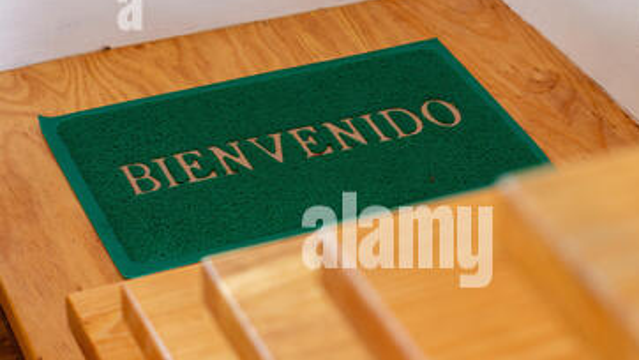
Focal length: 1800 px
How much length does the green doormat located at 283,150 have? Round it.
Answer: 0.6m.
